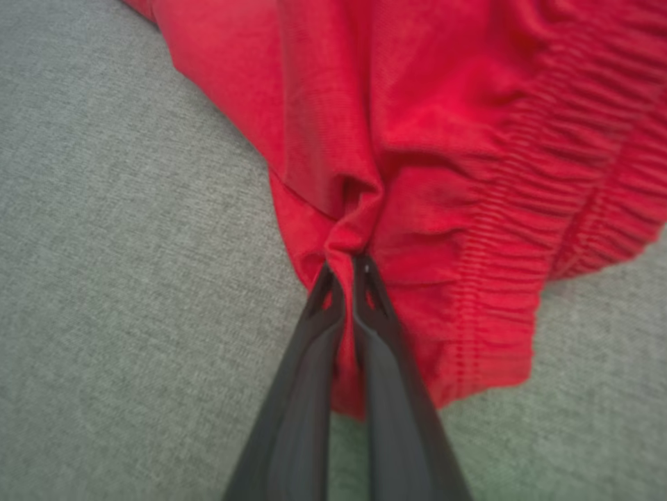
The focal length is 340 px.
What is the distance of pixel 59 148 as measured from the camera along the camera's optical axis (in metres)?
0.141

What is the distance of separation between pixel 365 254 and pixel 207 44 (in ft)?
0.307

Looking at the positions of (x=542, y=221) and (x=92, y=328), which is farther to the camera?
(x=92, y=328)

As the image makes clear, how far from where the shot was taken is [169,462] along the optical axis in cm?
9.6

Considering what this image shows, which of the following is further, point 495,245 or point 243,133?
point 243,133

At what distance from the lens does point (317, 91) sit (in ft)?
0.284

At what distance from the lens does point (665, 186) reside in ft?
0.222

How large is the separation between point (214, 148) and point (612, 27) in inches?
4.74

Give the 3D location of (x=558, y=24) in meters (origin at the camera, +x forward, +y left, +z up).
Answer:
(0.061, -0.043, 0.043)

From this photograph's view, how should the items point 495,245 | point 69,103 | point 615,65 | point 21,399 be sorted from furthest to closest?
point 69,103
point 21,399
point 495,245
point 615,65

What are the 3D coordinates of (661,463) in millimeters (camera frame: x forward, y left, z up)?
(78, -83, -54)

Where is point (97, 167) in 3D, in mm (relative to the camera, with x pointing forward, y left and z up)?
(134, 92, 32)

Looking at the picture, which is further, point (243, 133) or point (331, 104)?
point (243, 133)

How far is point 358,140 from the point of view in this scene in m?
0.086

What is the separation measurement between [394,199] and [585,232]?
4.6 cm

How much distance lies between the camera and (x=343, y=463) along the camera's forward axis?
0.087 metres

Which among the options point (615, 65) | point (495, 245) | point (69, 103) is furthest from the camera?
point (69, 103)

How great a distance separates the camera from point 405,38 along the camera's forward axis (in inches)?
2.97

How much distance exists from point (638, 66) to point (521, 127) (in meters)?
0.022

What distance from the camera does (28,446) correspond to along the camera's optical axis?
10.5cm

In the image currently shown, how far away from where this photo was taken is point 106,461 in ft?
0.326

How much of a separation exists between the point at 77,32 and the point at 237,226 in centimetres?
15.1

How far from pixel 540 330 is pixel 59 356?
148mm
